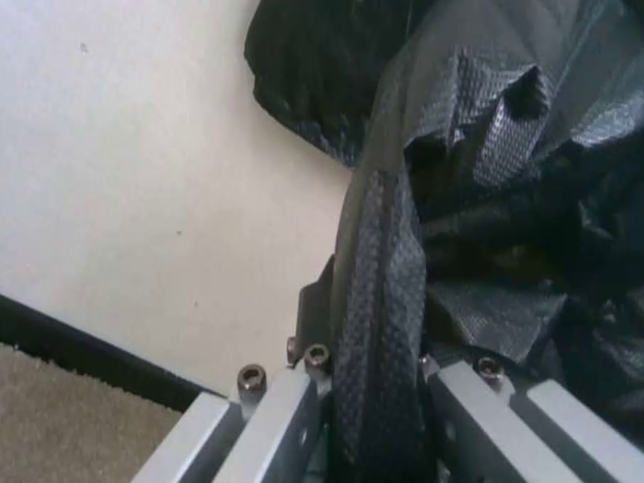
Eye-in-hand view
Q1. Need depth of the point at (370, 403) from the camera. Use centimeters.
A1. 9.1 cm

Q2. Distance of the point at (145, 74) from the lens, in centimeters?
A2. 30.9 cm

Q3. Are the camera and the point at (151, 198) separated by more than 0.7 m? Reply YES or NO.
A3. NO

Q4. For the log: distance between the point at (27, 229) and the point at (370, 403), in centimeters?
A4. 43.0 cm

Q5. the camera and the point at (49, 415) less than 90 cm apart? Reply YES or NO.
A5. YES

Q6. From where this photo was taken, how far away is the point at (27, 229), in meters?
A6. 0.368 m

